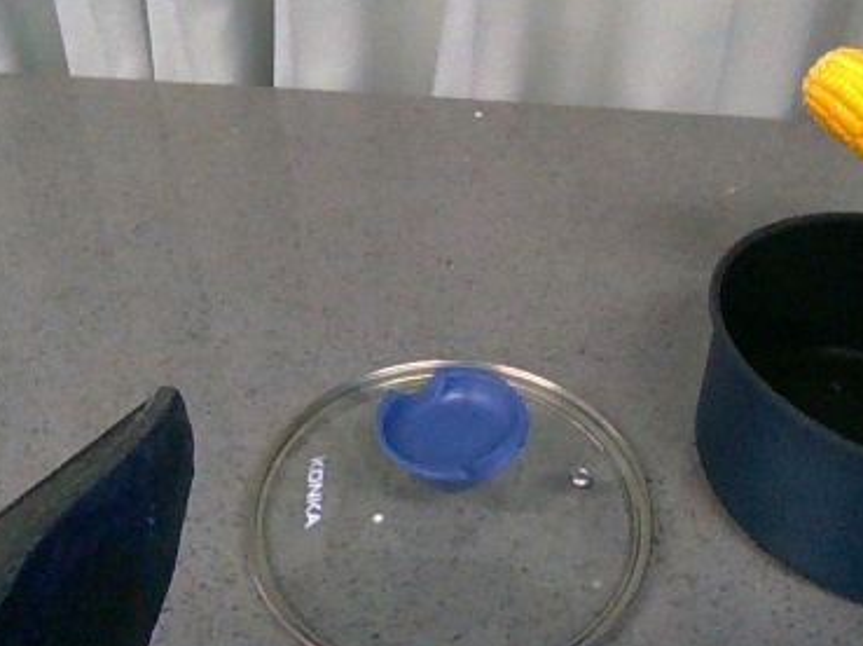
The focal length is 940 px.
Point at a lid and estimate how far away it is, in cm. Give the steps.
Position in the image: (447, 558)
Endpoints: (249, 528), (653, 528)
Span in pixels = 653 - 249 = 404 px
Actual span ≈ 16.5 cm
Depth = focal length · actual span / span in pixels = 940 · 16.5 / 404 = 38.4 cm
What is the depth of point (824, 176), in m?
0.653
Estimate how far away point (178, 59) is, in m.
0.742
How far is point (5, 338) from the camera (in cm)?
49.0
